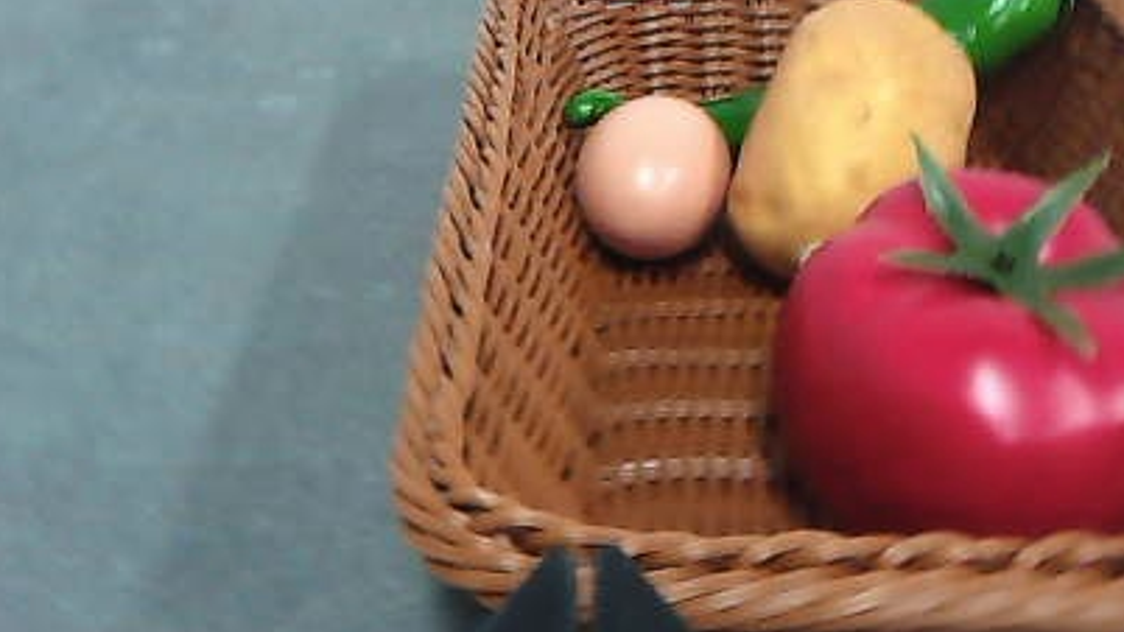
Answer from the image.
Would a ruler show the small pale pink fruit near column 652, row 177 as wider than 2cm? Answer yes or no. yes
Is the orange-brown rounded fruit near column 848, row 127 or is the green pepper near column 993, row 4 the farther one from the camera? green pepper
